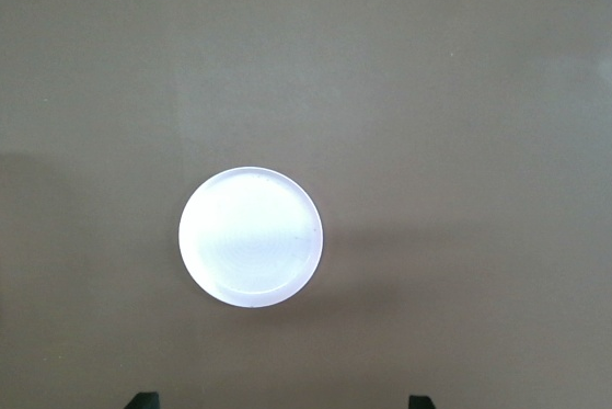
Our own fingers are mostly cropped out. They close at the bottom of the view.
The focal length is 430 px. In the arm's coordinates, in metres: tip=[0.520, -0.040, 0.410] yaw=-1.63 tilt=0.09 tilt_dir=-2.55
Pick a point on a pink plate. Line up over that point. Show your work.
Pink plate: pixel (251, 237)
Spot straight below the gripper: (288, 239)
Error right in the picture: about -0.049 m
Error up in the picture: about 0.004 m
Picture right, in the arm's axes = (cos(yaw), sin(yaw)) = (cos(-1.63), sin(-1.63)) = (-0.059, -0.998)
Picture up, in the arm's axes = (-sin(yaw), cos(yaw)) = (0.998, -0.059)
Move = error right * picture right + error up * picture up = -0.049 * (-0.059, -0.998) + 0.004 * (0.998, -0.059) = (0.007, 0.049) m
New position = tip + move = (0.520, -0.040) + (0.007, 0.049) = (0.527, 0.009) m
Length of the move = sqrt(0.007^2 + 0.049^2) = 0.049 m
Lined up already (within 0.02 m)? 0.049 >= 0.02, so no
